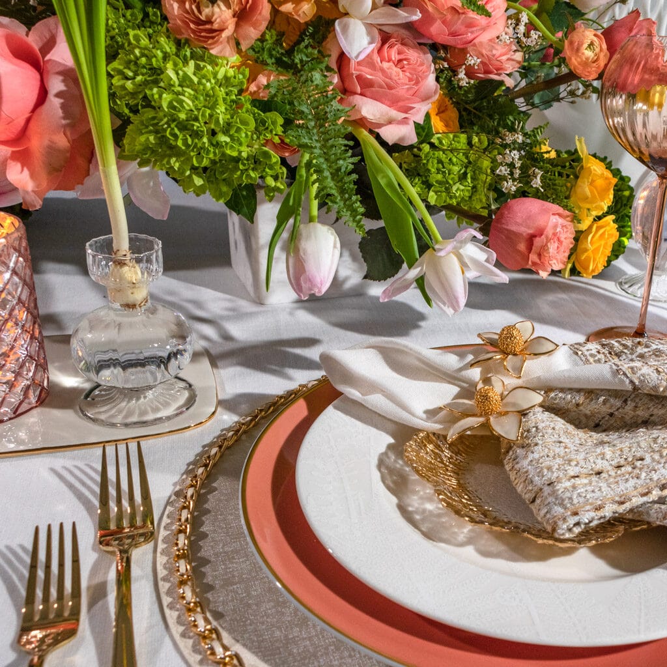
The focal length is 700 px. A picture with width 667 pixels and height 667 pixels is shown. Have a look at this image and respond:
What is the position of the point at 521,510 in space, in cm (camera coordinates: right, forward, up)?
(12, 46, -12)

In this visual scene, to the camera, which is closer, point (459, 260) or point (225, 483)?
point (225, 483)

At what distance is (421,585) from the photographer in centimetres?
37

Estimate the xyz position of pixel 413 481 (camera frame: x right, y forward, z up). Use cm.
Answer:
(5, 47, -10)

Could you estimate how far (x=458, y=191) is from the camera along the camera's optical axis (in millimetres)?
727

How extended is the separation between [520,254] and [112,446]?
423mm

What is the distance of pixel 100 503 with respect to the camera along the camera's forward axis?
0.47m

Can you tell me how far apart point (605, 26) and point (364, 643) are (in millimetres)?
1007

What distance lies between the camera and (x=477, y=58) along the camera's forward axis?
0.69 metres

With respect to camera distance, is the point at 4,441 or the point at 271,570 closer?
the point at 271,570

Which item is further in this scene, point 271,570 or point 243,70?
point 243,70

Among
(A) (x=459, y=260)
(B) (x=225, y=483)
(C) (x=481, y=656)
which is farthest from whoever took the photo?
(A) (x=459, y=260)

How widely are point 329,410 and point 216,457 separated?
9 centimetres

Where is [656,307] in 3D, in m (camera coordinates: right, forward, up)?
(0.39, 0.83, 0.03)

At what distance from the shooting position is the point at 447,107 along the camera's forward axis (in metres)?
0.76

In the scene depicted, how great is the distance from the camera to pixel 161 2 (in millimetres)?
578

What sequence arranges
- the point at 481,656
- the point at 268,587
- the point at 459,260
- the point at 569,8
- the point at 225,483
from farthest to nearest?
the point at 569,8 → the point at 459,260 → the point at 225,483 → the point at 268,587 → the point at 481,656

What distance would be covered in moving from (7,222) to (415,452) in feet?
1.24

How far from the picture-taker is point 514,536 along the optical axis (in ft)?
1.40

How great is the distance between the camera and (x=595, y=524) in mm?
397

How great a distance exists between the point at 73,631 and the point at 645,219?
77 cm

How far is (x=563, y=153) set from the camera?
77 centimetres

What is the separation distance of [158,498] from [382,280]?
37cm
